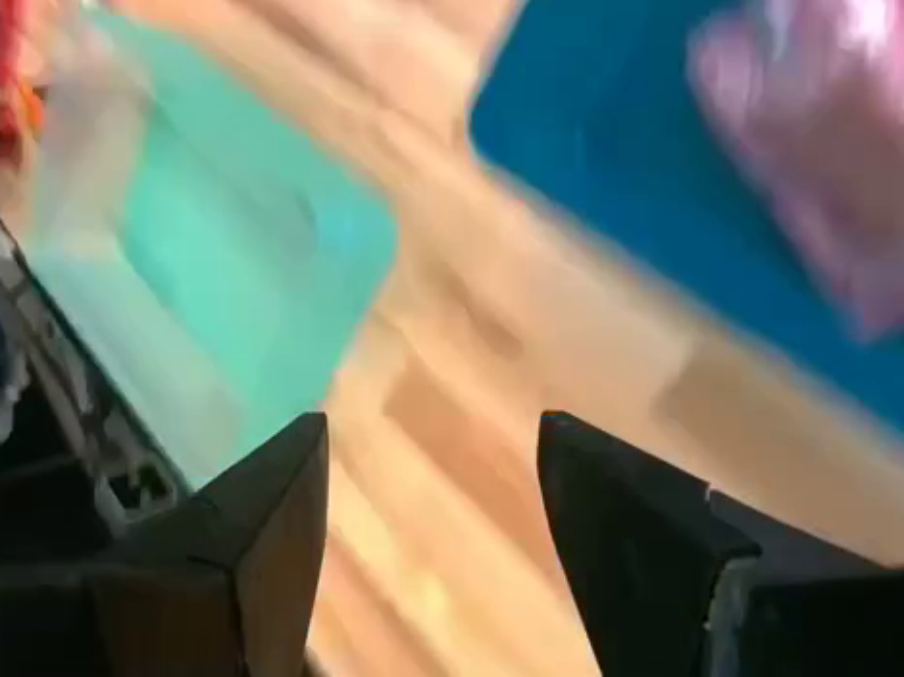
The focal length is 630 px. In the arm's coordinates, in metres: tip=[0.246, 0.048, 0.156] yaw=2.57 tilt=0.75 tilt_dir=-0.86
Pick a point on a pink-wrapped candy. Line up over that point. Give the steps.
Pink-wrapped candy: at (839, 74)
Where the gripper would land: (710, 325)
Offset right in the image ≈ 0.033 m
Offset up in the image ≈ 0.082 m
Image right, in the arm's axes = (cos(yaw), sin(yaw)) = (cos(2.57), sin(2.57)) = (-0.841, 0.541)
Image up, in the arm's axes = (-sin(yaw), cos(yaw)) = (-0.541, -0.841)
Move = offset right × image right + offset up × image up = 0.033 × (-0.841, 0.541) + 0.082 × (-0.541, -0.841) = (-0.072, -0.051) m
Goal = tip + move = (0.246, 0.048) + (-0.072, -0.051) = (0.174, -0.003) m
Length of the move = √((-0.072)² + (-0.051)²) = 0.088 m
Lined up before moving (within 0.02 m)? 0.088 ≥ 0.02, so no
